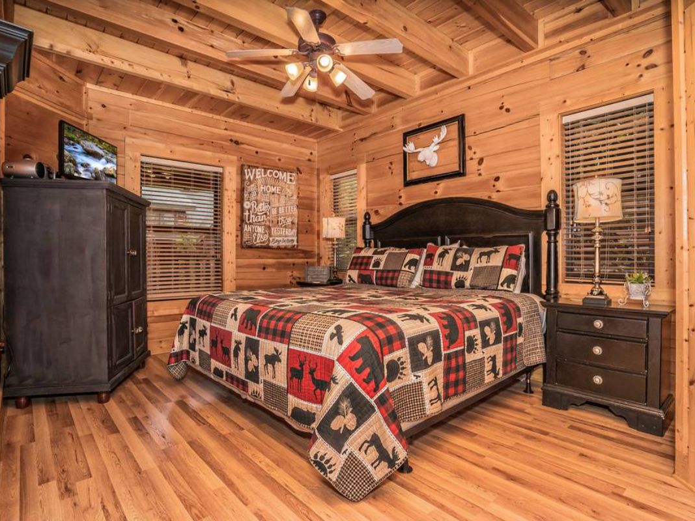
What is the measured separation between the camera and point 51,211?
2666 mm

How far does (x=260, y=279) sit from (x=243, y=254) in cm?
38

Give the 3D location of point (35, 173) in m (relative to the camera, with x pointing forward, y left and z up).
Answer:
(2.64, 2.06, 0.57)

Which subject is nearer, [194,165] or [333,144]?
[194,165]

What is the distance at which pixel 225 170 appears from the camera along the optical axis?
4736 mm

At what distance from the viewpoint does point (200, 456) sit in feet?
6.65

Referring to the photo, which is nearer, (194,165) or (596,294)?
(596,294)

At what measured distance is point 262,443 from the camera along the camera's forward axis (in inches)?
85.8

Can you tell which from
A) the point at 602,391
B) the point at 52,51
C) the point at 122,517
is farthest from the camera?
the point at 52,51

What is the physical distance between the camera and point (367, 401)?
1654mm

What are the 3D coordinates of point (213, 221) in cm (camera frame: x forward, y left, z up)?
(467, 155, 46)

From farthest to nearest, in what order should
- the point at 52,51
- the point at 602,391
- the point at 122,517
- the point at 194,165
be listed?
the point at 194,165 > the point at 52,51 > the point at 602,391 > the point at 122,517

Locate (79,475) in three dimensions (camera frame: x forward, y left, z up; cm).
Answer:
(185, 123, -99)

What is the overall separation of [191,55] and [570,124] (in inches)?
124

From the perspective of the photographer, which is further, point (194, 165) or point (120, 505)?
point (194, 165)

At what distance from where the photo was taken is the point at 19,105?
3230mm

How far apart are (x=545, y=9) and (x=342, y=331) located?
3.12 metres

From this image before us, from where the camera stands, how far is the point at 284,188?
5.21 meters

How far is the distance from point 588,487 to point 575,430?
0.65m

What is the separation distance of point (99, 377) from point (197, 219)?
2.19m

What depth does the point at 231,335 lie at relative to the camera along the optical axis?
7.83ft

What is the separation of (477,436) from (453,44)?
3202 millimetres

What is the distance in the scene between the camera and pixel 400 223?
14.4 feet
